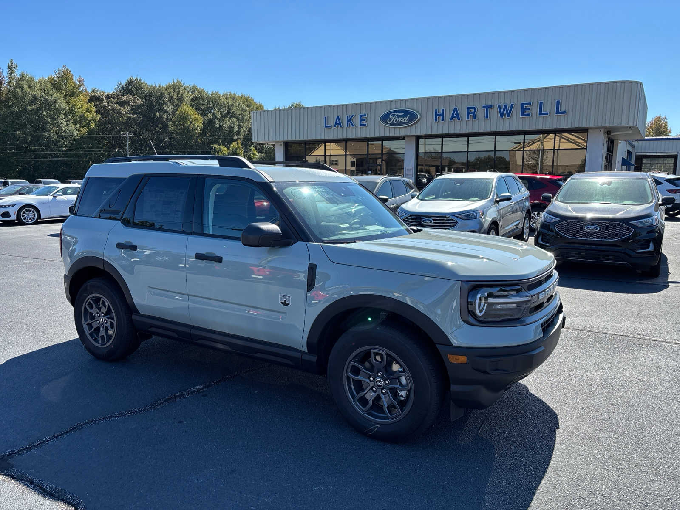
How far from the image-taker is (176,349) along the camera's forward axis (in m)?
5.28

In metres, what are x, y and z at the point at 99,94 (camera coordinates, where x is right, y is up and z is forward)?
(-32.13, 21.51, 67.50)

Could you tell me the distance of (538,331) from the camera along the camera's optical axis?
323 centimetres

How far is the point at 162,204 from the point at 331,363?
2174 mm

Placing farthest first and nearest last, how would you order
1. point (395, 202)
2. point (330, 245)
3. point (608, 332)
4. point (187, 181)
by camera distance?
point (395, 202) > point (608, 332) > point (187, 181) > point (330, 245)

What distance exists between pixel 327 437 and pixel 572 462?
1551mm

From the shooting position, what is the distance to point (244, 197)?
13.2 feet

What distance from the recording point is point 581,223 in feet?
27.8

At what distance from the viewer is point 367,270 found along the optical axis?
3.32 meters

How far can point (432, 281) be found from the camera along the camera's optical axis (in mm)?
3125

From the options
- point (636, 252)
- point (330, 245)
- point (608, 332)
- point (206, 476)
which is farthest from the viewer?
point (636, 252)

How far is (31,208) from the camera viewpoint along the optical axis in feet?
59.8

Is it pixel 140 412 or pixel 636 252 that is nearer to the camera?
pixel 140 412

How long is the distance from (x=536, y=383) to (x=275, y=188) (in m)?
2.74

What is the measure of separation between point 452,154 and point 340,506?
25.3m

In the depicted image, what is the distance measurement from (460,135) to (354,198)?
23.1 metres

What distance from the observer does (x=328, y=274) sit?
11.3ft

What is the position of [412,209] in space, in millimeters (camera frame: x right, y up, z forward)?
(1461, 921, 10180)

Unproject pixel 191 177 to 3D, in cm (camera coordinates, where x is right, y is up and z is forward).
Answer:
(-127, 66, 432)

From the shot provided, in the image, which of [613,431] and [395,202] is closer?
[613,431]

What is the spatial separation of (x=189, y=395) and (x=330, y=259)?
67.6 inches

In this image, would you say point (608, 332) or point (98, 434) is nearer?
point (98, 434)

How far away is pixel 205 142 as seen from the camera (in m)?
68.7
